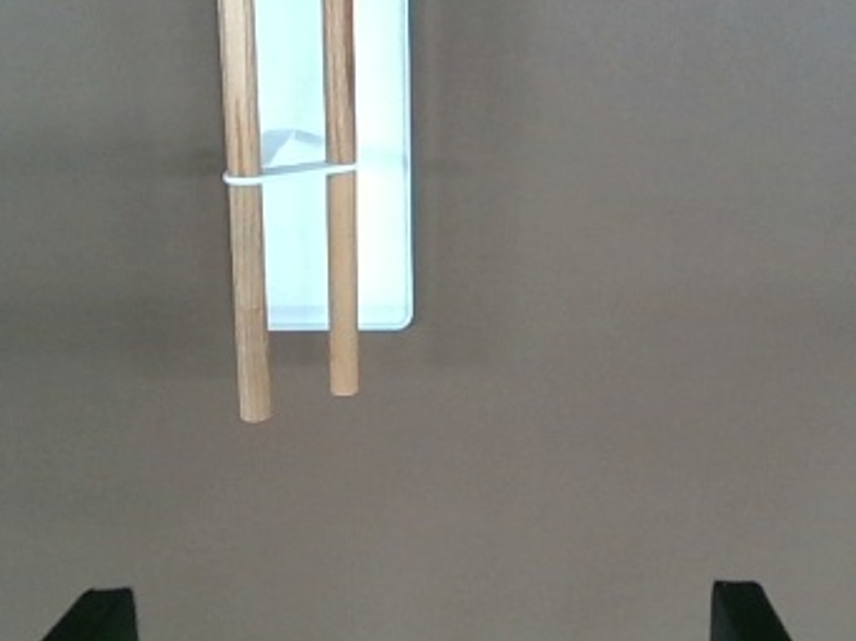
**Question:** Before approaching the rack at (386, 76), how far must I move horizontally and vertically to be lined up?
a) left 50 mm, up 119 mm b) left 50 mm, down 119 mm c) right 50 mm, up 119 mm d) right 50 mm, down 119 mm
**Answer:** a)

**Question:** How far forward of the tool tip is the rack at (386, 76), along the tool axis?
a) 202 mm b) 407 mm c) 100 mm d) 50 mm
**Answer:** b)

